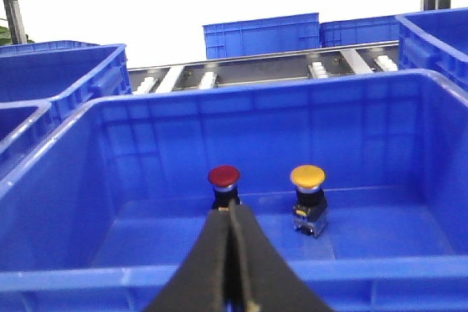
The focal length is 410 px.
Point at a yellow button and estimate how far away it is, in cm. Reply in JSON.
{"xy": [306, 176], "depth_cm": 46.6}
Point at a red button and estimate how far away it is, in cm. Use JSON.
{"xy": [223, 176], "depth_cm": 49.0}
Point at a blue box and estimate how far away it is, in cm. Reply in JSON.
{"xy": [292, 33], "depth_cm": 155.0}
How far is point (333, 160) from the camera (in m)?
0.54
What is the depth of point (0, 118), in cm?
55.6
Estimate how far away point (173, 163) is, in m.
0.56
